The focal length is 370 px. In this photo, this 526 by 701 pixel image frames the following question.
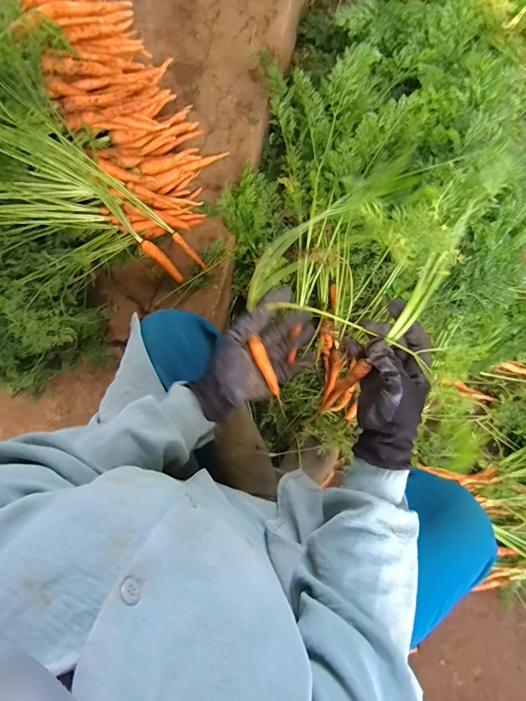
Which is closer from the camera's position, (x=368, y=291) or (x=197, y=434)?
(x=197, y=434)

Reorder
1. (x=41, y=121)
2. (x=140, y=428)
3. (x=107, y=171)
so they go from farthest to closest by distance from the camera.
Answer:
1. (x=107, y=171)
2. (x=41, y=121)
3. (x=140, y=428)

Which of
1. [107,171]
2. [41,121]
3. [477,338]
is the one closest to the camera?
[41,121]

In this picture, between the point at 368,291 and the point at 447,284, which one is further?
the point at 368,291

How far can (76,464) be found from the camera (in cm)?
36.2

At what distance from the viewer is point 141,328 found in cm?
54.2

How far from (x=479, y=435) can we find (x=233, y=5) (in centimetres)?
102.8

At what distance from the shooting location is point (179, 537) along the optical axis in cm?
27.6

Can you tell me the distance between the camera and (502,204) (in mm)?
537

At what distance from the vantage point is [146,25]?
0.773m

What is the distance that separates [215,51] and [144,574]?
0.933 metres

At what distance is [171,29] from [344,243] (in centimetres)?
60.1

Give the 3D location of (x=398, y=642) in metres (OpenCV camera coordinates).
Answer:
(0.125, 0.269, 0.339)

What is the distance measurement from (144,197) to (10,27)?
253mm

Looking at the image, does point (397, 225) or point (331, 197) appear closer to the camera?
point (397, 225)

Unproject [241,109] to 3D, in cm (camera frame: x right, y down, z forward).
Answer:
(-4.3, -48.3, 73.9)

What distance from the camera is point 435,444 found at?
0.714 meters

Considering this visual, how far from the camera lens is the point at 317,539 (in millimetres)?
392

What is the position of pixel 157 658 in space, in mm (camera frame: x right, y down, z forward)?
(-57, 167, 199)

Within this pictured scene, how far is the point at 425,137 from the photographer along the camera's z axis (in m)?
0.600

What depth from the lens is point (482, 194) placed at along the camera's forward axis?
45.0 cm

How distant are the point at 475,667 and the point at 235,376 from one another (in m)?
0.703

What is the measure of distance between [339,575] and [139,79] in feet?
2.422
